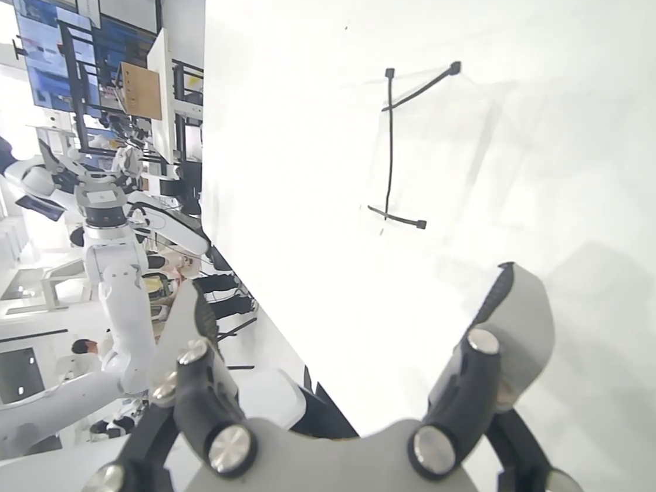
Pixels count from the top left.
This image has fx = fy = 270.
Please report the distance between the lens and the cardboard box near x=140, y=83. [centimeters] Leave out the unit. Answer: 132.1
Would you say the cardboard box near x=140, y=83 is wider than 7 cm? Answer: yes
